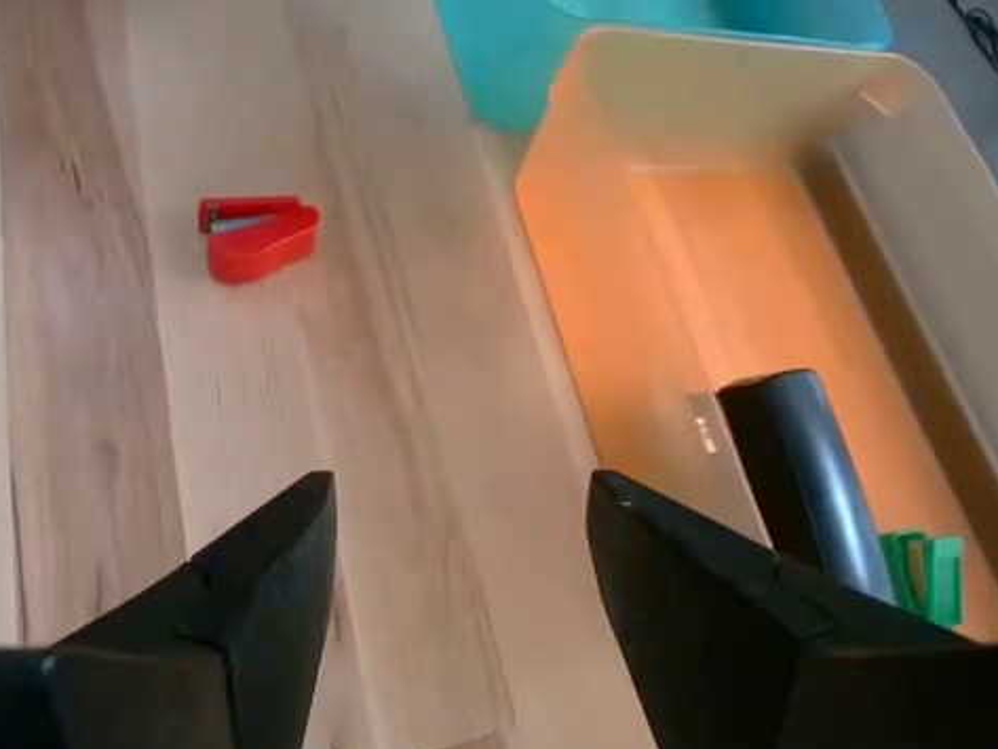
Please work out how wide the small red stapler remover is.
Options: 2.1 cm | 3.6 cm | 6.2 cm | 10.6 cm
3.6 cm
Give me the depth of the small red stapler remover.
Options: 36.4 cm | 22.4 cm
22.4 cm
